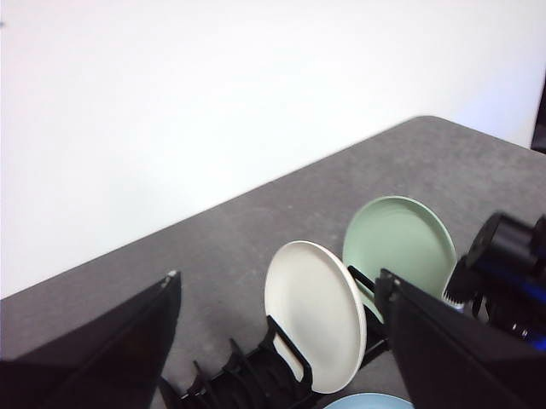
Prompt: I want the one farther from the camera, the point at (x=53, y=302) or the green plate at (x=400, y=247). Reply in plain English.
Response: Depth comparison of the point at (x=53, y=302) and the green plate at (x=400, y=247): the farther is the point at (x=53, y=302).

Prompt: what is distance of the cream-white plate at (x=315, y=314) to the camera
Reply in plain English.
Response: Measured from the camera, the cream-white plate at (x=315, y=314) is 54.2 cm away.

Prompt: Which is the closer of the two, the point at (x=429, y=130) or the point at (x=97, y=152)? Reply in plain English.
Response: Out of the point at (x=429, y=130) and the point at (x=97, y=152), closest to the camera is the point at (x=97, y=152).

Prompt: How distant is the green plate at (x=400, y=247) from the point at (x=367, y=313)? Reply in plain English.
Response: Straight-line distance, the point at (x=367, y=313) to the green plate at (x=400, y=247): 11.6 cm.

Prompt: What's the z-distance of the point at (x=358, y=107) from the camera? Reply in plain English.
Response: By my estimate, the point at (x=358, y=107) is 103.8 cm from the camera.

Prompt: Find the distance between the point at (x=146, y=64) and the camera. Reply in plain English.
Response: In this image, the depth of the point at (x=146, y=64) is roughly 72.7 cm.

Prompt: The point at (x=343, y=167) vs the point at (x=367, y=313): is the first one nearer the camera?
Response: no

